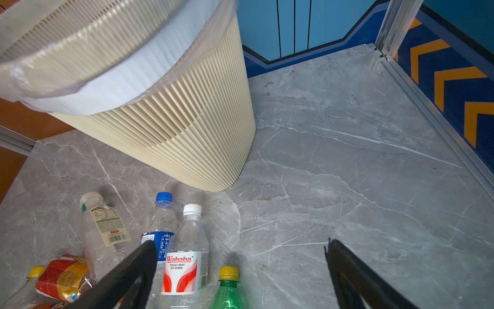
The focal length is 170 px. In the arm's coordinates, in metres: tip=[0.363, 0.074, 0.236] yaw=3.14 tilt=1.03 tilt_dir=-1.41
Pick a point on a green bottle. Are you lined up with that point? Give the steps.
Green bottle: at (227, 299)
Going straight down, the gripper lands at: (276, 255)
Offset right in the image ≈ -0.071 m
Offset up in the image ≈ -0.049 m
Image right, in the arm's axes = (cos(yaw), sin(yaw)) = (cos(3.14), sin(3.14)) = (-1.000, 0.002)
Image up, in the arm's axes = (-sin(yaw), cos(yaw)) = (-0.002, -1.000)
Move = offset right × image right + offset up × image up = -0.071 × (-1.000, 0.002) + (-0.049) × (-0.002, -1.000) = (0.071, 0.049) m
Target = tip + move = (0.363, 0.074) + (0.071, 0.049) = (0.434, 0.123) m
Distance to move = √(0.071² + 0.049²) = 0.086 m
Lined up (within 0.02 m)? 0.086 ≥ 0.02, so no
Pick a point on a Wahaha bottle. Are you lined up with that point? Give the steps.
Wahaha bottle: at (187, 256)
Going straight down, the gripper lands at: (276, 255)
Offset right in the image ≈ -0.126 m
Offset up in the image ≈ 0.000 m
Image right, in the arm's axes = (cos(yaw), sin(yaw)) = (cos(3.14), sin(3.14)) = (-1.000, 0.002)
Image up, in the arm's axes = (-sin(yaw), cos(yaw)) = (-0.002, -1.000)
Move = offset right × image right + offset up × image up = -0.126 × (-1.000, 0.002) + 0.000 × (-0.002, -1.000) = (0.126, 0.000) m
Target = tip + move = (0.363, 0.074) + (0.126, 0.000) = (0.489, 0.074) m
Distance to move = √(0.126² + 0.000²) = 0.126 m
Lined up (within 0.02 m)? 0.126 ≥ 0.02, so no
